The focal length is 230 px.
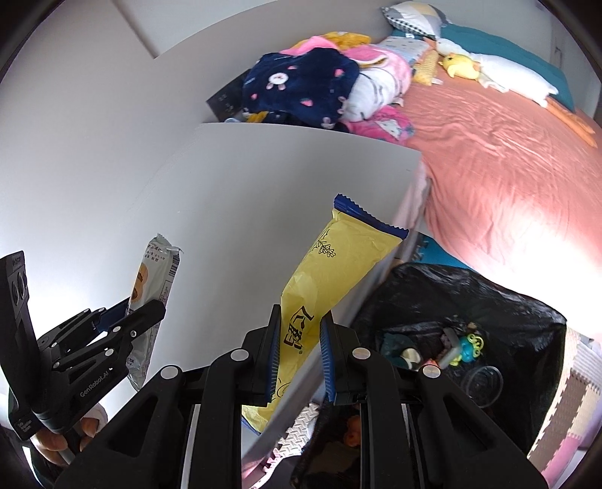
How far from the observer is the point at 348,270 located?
11.7 cm

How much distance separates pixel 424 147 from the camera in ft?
1.841

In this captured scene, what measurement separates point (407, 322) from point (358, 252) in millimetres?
338

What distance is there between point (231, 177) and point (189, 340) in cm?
23.2

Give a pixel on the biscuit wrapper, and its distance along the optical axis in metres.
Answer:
(150,296), 0.161 metres

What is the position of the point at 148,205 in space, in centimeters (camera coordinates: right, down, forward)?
(-30.0, -9.4, 37.7)

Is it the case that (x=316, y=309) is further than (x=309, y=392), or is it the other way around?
(x=309, y=392)

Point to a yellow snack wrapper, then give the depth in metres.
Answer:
(331, 271), 0.119 metres

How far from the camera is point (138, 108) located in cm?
32.2

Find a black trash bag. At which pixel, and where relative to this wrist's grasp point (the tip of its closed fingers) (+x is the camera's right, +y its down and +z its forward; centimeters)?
[470,319], offset (30.1, 8.1, 18.7)

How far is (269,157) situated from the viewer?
0.311m

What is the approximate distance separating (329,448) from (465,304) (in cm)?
36.4

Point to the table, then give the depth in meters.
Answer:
(244,181), 0.306 meters

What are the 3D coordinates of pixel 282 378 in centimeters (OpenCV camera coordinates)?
(-1.0, 6.7, 10.9)

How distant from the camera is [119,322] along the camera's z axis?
0.361 feet

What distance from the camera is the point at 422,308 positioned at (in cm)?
33.7

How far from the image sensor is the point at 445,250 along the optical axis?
77.0 centimetres

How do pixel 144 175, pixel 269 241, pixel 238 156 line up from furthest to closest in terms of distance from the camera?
pixel 144 175 → pixel 238 156 → pixel 269 241

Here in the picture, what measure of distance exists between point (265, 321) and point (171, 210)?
262 millimetres

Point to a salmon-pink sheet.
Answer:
[508, 158]

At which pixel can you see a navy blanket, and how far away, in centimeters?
(301, 90), 38.5 centimeters

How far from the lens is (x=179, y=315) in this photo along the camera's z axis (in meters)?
0.247

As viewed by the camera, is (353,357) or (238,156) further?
(238,156)
